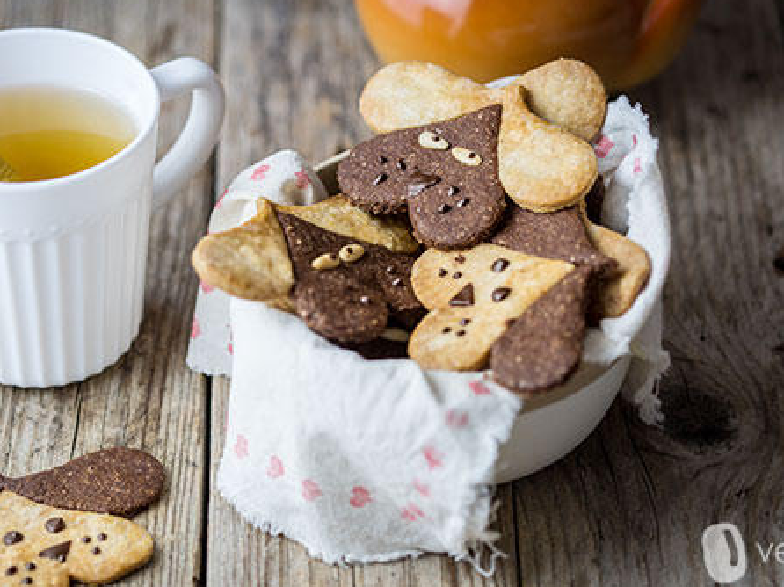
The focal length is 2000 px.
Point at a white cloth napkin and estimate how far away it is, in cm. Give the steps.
Pixel: (396, 412)
Opposite edges: (220, 492), (667, 239)
Span in pixels = √((667 - 220)² + (492 - 239)²) = 514 px
Real span ≈ 16.7 cm
Depth = focal length × real span / span in pixels = 2000 × 16.7 / 514 = 65.0 cm
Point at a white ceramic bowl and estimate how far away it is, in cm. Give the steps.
Pixel: (544, 412)
Opposite edges: (322, 162), (579, 443)
Span in pixels = √((579 - 322)² + (443 - 162)²) = 381 px
Real span ≈ 12.7 cm
Depth = focal length × real span / span in pixels = 2000 × 12.7 / 381 = 66.7 cm
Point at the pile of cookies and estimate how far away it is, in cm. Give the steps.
Pixel: (450, 229)
Opposite edges: (204, 278), (602, 194)
Span in pixels = √((602 - 204)² + (278 - 194)²) = 407 px
Real span ≈ 13.5 cm
Depth = focal length × real span / span in pixels = 2000 × 13.5 / 407 = 66.3 cm
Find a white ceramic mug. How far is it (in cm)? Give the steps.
Pixel: (57, 225)
Opposite edges: (4, 380), (95, 39)
Span in pixels = √((95 - 4)² + (380 - 39)²) = 353 px
Real span ≈ 12.4 cm
Depth = focal length × real span / span in pixels = 2000 × 12.4 / 353 = 70.3 cm
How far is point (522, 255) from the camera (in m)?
0.661
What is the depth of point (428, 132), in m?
0.695
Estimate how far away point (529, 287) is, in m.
0.646
